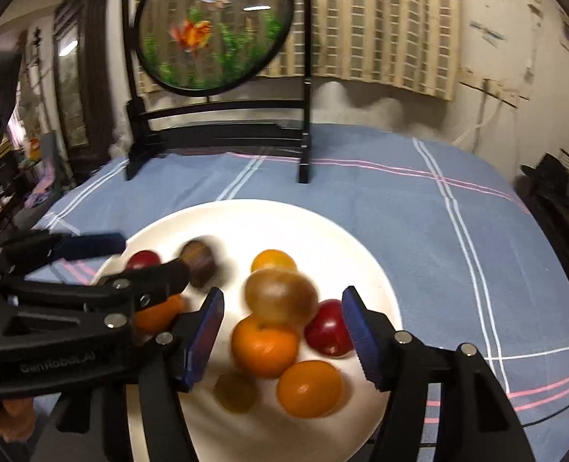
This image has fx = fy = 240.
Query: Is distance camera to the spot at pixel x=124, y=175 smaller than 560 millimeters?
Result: yes
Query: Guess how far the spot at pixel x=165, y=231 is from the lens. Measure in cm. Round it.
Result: 22 centimeters
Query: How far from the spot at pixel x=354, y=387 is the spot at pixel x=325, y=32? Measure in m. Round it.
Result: 1.03 meters
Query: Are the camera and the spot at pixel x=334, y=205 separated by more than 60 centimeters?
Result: no
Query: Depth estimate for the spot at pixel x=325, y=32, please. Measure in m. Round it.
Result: 0.67 meters
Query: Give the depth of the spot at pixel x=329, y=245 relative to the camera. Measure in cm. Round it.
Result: 21 centimeters
